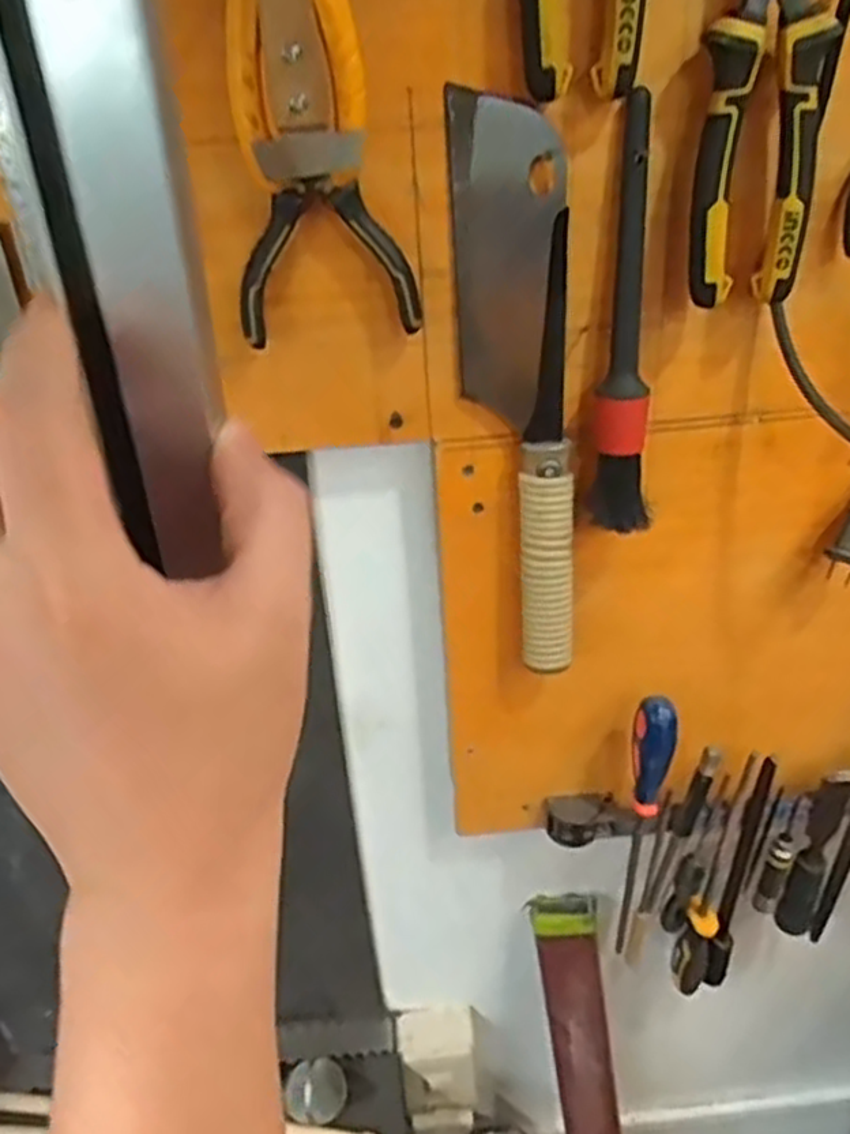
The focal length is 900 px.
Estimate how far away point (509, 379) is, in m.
0.504
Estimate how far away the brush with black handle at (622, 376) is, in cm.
48.5
